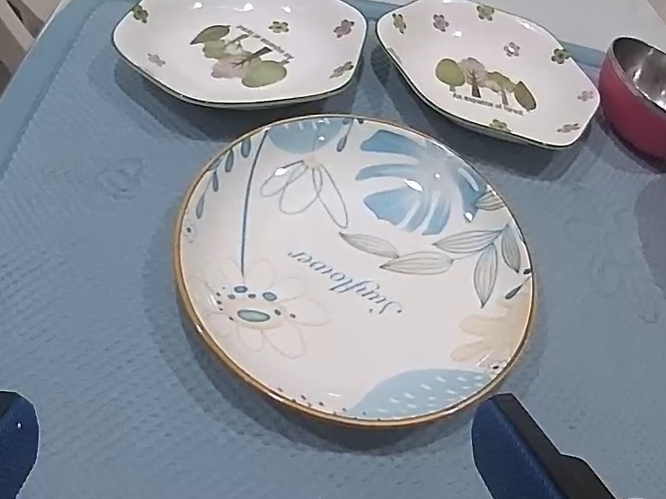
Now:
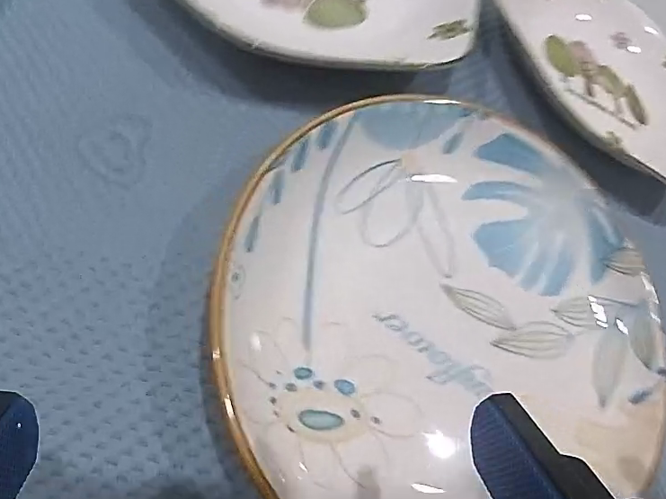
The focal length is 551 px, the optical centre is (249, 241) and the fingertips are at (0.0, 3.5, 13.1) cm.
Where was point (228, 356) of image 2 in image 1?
[186, 276]
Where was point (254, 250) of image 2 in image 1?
[202, 217]
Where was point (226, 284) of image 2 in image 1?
[182, 234]
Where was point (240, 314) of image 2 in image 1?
[193, 252]
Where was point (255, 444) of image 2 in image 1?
[207, 326]
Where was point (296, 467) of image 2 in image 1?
[236, 340]
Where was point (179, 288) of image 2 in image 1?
[163, 250]
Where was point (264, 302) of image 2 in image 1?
[211, 247]
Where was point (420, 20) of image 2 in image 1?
[325, 66]
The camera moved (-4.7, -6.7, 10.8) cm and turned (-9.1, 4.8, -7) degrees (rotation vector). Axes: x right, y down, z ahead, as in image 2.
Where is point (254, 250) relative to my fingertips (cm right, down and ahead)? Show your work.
Match in image 1: (202, 217)
Lens distortion: small
Without the rotation = (202, 217) rotated by (9.1, -4.8, 7) degrees = (162, 119)
Shift in y = 119 - 250 = -131 px
Pixels from centre = 119 - 241 = -122 px
Depth = (focal length * move down - pixels from centre * move ahead) / shift = (551 * (-6.7) - (-122) * 10.8) / (-131) = (-3691.7 - (-1317.6)) / (-131) = -2374.1 / (-131) = 18.1 cm
Right of the camera = (x - centre x) * depth / focal length = (254 - 249) * 18.1 / 551 = 0.2 cm
Down from the camera = (y - centre y) * depth / focal length = (250 - 241) * 18.1 / 551 = 0.3 cm
Offset = (right, down, depth) - fingertips = (0.2, 0.3, 18.1) - (0.0, 3.5, 13.1) = (0.2, -3.2, 5.0) cm
Is that point where the fingertips would close? no
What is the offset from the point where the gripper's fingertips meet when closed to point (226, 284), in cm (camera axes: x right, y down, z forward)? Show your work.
Match in image 1: (182, 234)
Lens distortion: small
Without the rotation = (182, 234) rotated by (9.1, -4.8, 7) degrees = (140, 134)
Shift in y = 134 - 284 = -150 px
Pixels from centre = 134 - 241 = -107 px
Depth = (focal length * move down - pixels from centre * move ahead) / shift = (551 * (-6.7) - (-107) * 10.8) / (-150) = (-3691.7 - (-1155.6)) / (-150) = -2536.1 / (-150) = 16.9 cm
Right of the camera = (x - centre x) * depth / focal length = (226 - 249) * 16.9 / 551 = -0.7 cm
Down from the camera = (y - centre y) * depth / focal length = (284 - 241) * 16.9 / 551 = 1.3 cm
Offset = (right, down, depth) - fingertips = (-0.7, 1.3, 16.9) - (0.0, 3.5, 13.1) = (-0.7, -2.2, 3.8) cm
Is that point where the fingertips would close? no
